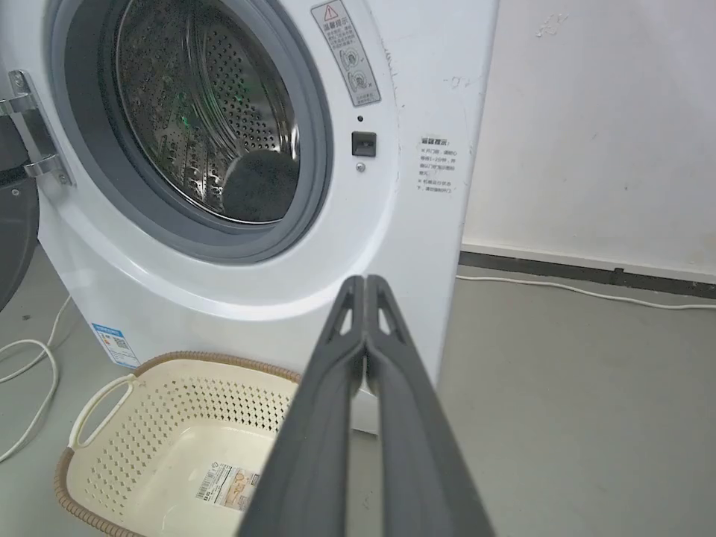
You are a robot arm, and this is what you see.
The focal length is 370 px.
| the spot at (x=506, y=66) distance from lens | 27.9in. |
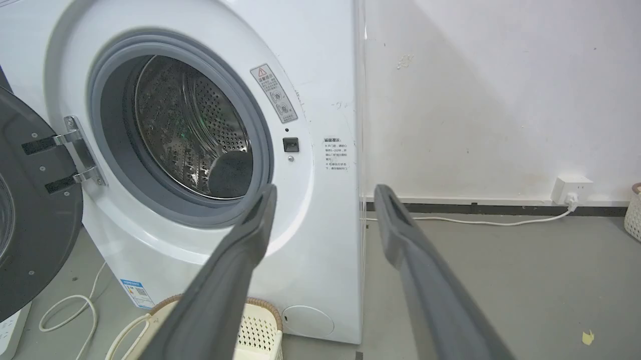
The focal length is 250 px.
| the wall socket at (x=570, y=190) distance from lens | 30.5in. |
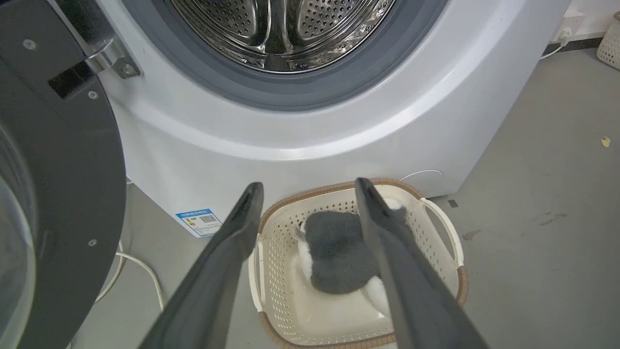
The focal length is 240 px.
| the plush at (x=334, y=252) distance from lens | 15.2in. |
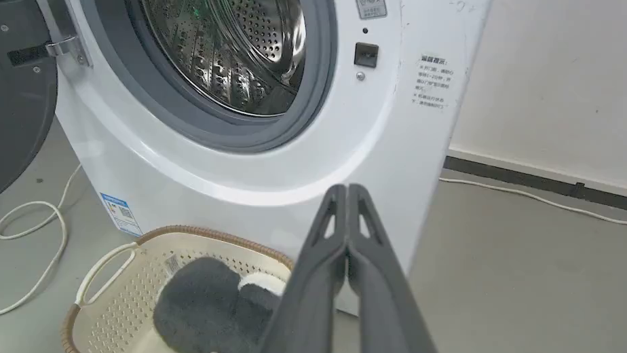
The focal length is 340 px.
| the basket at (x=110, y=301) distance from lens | 21.0in. |
